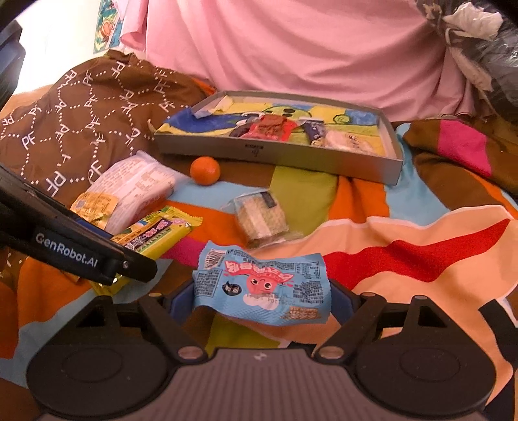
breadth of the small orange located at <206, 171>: 0.04 metres
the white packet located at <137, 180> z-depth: 0.25 metres
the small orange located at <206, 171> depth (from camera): 0.27 metres
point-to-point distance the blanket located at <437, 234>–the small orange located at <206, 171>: 0.26 metres
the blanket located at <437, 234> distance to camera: 0.19 metres
